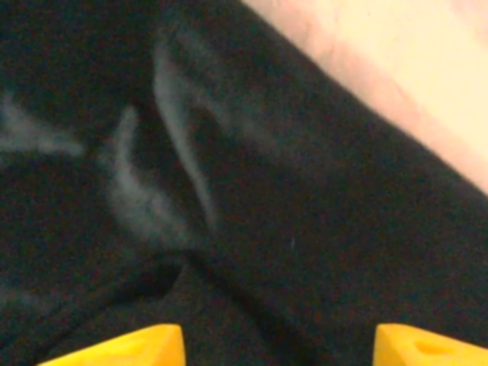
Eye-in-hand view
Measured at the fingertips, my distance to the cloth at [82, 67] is 5.3 inches.
